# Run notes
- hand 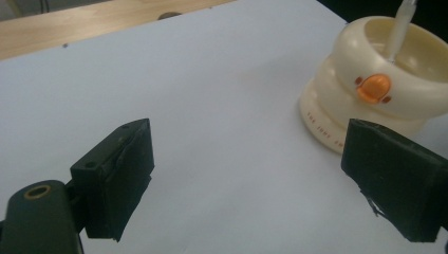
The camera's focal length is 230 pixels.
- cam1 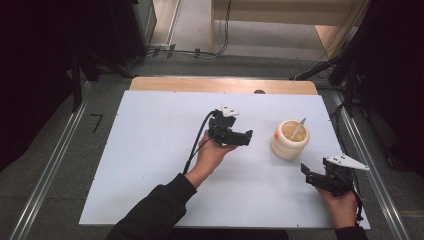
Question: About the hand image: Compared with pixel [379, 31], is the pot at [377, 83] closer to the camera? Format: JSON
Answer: {"value": true}

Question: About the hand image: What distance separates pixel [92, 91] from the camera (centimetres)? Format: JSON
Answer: {"value_cm": 22.5}

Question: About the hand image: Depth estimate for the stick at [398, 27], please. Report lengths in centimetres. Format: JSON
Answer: {"value_cm": 18.4}

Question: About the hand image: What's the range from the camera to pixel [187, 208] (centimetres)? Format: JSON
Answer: {"value_cm": 17.9}

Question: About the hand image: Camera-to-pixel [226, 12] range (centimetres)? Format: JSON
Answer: {"value_cm": 34.6}

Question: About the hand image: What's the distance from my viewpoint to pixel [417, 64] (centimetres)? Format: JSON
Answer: {"value_cm": 20.3}

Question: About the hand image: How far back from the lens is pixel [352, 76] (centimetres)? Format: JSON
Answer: {"value_cm": 17.0}

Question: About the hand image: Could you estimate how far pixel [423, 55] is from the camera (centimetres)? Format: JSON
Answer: {"value_cm": 19.9}

